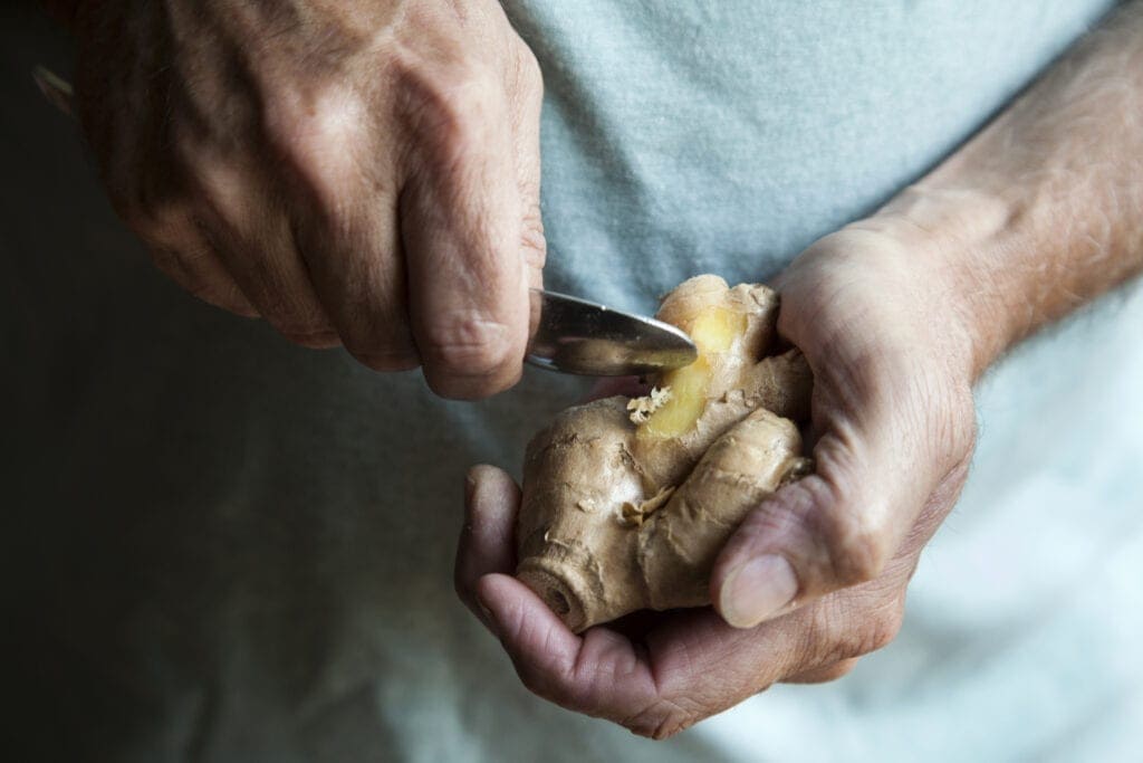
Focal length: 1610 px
<question>Give the range difference of the point at <1016, 84> relative to the metal spoon at <604, 340>. I need it in centimetres. Digits only.</question>
<answer>8.5</answer>
<question>Is it more than 100 cm from the camera to the point at <983, 318>?</question>
<answer>No</answer>
<question>What distance is the ginger root from the camera at, in centimetres? Digits only.</question>
<answer>40.5</answer>
<question>What distance separates the point at <833, 101> from the camera, in centimetres? Digits only.</question>
<answer>45.5</answer>
<question>Guess how far the point at <1122, 371> is from the lens. I need it in centimetres. Digits only.</question>
<answer>51.5</answer>
<question>Quick check: how far is the metal spoon at <604, 340> from the point at <1016, 84>, in centimetres? Digits only.</question>
<answer>17.0</answer>
